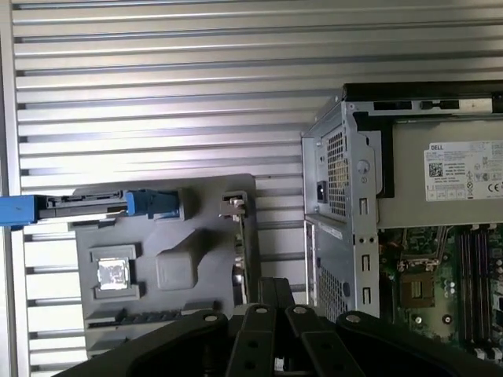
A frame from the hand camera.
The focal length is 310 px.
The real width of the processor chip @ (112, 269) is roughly 3.6 cm.
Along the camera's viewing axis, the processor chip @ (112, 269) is 35.6 cm out.
